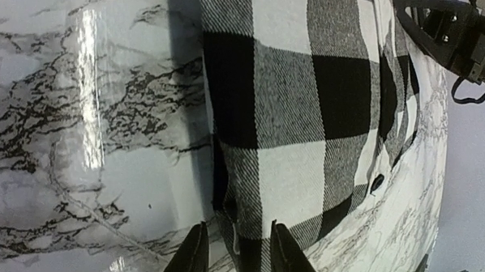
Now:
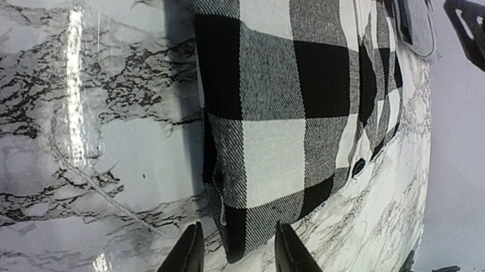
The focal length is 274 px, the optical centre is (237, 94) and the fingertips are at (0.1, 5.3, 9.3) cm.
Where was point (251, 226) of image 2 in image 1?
[266, 255]
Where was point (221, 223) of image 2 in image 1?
[234, 251]
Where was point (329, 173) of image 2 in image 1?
[348, 193]
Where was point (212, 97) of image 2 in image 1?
[224, 125]
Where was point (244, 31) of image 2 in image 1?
[258, 49]
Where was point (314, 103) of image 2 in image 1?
[334, 122]
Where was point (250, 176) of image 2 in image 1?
[265, 206]
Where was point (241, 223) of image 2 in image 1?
[256, 254]
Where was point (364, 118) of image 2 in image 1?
[384, 133]
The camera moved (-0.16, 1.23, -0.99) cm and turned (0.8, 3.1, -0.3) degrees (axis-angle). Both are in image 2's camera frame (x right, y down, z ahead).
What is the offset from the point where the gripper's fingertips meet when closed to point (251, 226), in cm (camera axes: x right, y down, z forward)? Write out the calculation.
Match in image 1: (266, 255)
Lens distortion: too large to triangulate
Depth ~ 11.1 cm
Right of the camera ~ 0.6 cm
Down from the camera ~ 5.8 cm
From the fingertips = (right, down, depth) - fingertips = (0.6, 5.8, 11.1) - (0.1, 5.3, 9.3) = (0.5, 0.5, 1.8) cm
Is that point where the fingertips would close? maybe
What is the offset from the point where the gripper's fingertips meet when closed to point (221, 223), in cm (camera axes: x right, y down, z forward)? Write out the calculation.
Match in image 1: (234, 251)
Lens distortion: too large to triangulate
Depth ~ 12.2 cm
Right of the camera ~ -0.7 cm
Down from the camera ~ 6.2 cm
From the fingertips = (right, down, depth) - fingertips = (-0.7, 6.2, 12.2) - (0.1, 5.3, 9.3) = (-0.8, 0.9, 2.9) cm
Is that point where the fingertips would close? no
